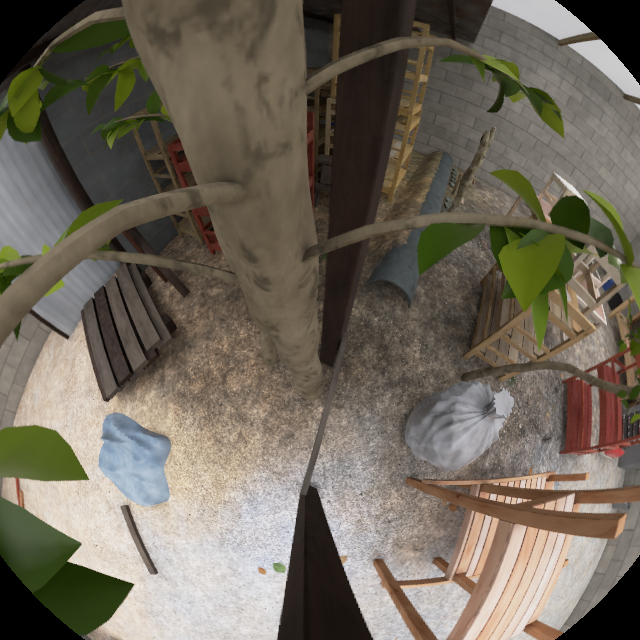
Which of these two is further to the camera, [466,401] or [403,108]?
[403,108]

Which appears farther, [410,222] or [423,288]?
[423,288]

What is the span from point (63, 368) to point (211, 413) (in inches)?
70.20

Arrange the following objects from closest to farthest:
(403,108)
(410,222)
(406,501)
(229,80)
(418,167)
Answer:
(229,80), (410,222), (406,501), (403,108), (418,167)

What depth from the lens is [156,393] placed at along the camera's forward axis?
130.5cm

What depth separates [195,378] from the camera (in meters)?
1.374

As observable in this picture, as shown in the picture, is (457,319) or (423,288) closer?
(457,319)

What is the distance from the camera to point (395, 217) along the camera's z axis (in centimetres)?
202.4

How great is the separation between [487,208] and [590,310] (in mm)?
2448

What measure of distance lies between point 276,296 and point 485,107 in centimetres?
418.0

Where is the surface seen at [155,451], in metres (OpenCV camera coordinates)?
(-1.002, 0.801, 1.060)

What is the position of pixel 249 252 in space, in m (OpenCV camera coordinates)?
(-0.065, -0.063, 0.210)

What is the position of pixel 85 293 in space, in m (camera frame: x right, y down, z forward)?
(-2.277, -0.257, 1.517)

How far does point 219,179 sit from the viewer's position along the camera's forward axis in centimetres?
13.2

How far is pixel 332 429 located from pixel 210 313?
1138 millimetres

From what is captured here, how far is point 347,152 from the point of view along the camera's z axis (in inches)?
14.06

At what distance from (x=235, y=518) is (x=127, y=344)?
1293 mm

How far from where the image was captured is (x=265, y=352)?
4.350 ft

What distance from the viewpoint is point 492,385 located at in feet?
4.503

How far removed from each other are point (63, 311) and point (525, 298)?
2.802m

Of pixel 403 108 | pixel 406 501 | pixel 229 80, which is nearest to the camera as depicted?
pixel 229 80

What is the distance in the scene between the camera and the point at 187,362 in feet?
4.662

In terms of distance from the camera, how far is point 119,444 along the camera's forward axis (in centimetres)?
100.0
